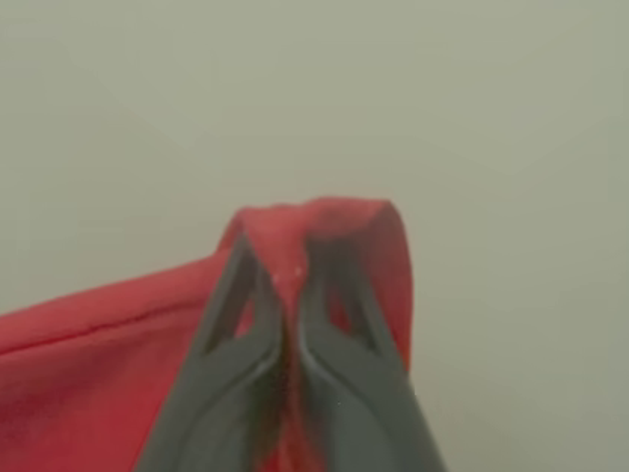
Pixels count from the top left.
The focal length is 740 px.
How much distance separates the camera from the surface at (x=510, y=368)? Use millimetres.
Answer: 518 millimetres
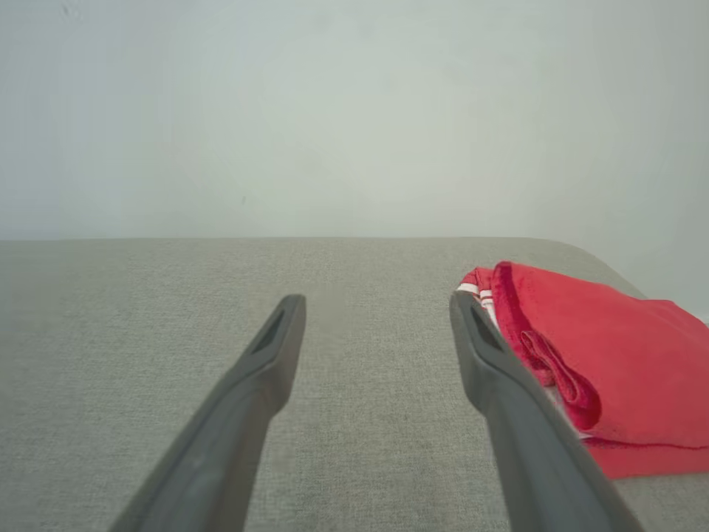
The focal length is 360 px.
How much distance separates the camera from the folded garment near (x=656, y=377)? Use millimetres.
Answer: 198 millimetres
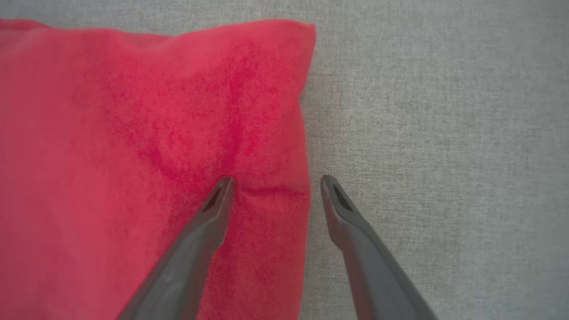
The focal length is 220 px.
How much distance separates the camera from the garment near (x=134, y=155)? Use millimetres.
Answer: 116 millimetres
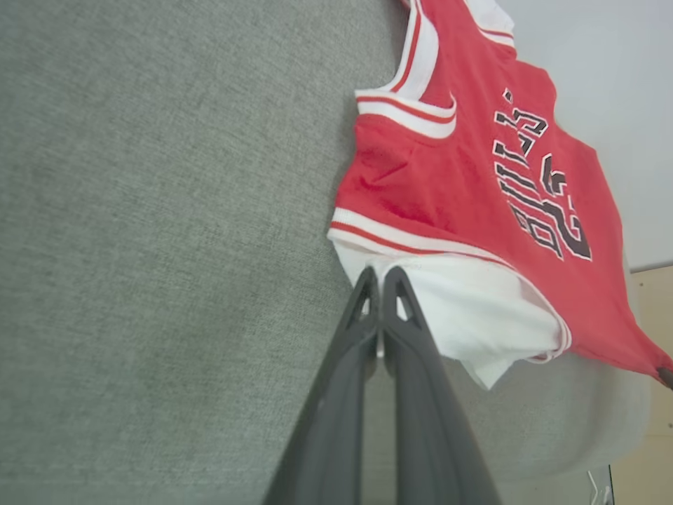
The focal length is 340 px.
How much distance separates the camera from the surface at (x=331, y=41)? Use millimetres.
Answer: 192 millimetres
